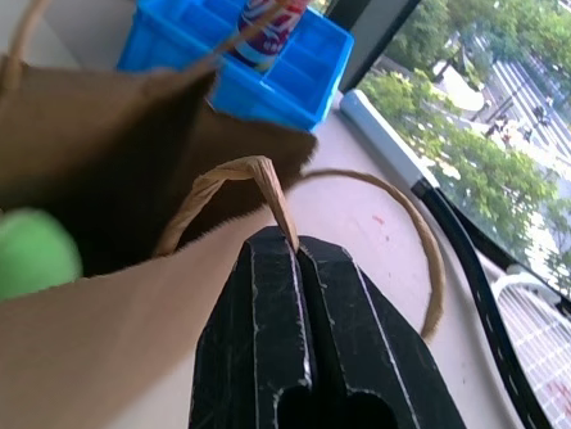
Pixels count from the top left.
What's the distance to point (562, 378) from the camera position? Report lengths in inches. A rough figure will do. ~19 inches
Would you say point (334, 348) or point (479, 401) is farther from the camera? point (479, 401)
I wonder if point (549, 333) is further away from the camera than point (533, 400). yep
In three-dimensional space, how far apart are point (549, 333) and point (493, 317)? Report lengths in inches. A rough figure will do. ~3 inches
